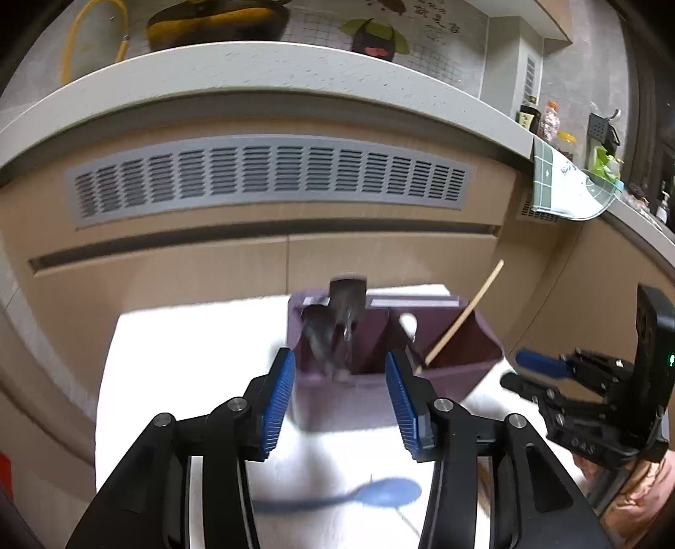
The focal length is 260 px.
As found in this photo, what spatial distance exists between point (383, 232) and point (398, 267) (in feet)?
0.23

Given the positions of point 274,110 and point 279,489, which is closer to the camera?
point 279,489

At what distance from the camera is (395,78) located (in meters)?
0.22

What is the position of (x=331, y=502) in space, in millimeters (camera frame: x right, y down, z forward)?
(-5, 186, 165)

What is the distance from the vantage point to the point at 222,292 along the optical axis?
33.9 centimetres

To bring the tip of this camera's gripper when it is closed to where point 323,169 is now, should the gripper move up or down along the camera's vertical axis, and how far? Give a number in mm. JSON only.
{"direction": "up", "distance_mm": 173}

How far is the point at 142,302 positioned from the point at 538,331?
1104 mm

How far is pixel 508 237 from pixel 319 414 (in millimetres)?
544

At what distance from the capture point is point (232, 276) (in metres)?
0.33

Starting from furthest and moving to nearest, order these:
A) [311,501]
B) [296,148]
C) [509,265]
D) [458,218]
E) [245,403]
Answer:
1. [509,265]
2. [458,218]
3. [296,148]
4. [311,501]
5. [245,403]

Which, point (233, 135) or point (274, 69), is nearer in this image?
point (274, 69)

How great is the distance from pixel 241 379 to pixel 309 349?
116 mm

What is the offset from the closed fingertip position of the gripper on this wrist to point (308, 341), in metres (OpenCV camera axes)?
(-0.023, 0.008, 0.065)

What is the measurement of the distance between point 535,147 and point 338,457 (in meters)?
0.57

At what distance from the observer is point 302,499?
0.16 meters

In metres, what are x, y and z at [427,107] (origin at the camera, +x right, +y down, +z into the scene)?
(0.110, -0.217, 0.249)

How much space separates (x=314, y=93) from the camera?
22.3 centimetres

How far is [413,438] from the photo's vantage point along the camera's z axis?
67 millimetres

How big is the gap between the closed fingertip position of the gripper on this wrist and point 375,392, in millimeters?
69

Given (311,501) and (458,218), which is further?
(458,218)

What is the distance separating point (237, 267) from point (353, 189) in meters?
0.18

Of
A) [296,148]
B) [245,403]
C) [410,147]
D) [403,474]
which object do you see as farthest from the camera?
[410,147]

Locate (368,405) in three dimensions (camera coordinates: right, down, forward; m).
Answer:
(0.024, 0.095, 0.189)

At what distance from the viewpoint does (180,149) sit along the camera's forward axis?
0.696 feet

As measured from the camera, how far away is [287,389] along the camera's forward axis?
103 millimetres

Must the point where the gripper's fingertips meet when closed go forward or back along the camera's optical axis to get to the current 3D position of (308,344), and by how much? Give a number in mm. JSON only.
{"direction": "forward", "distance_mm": 64}

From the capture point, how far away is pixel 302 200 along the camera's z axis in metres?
0.30
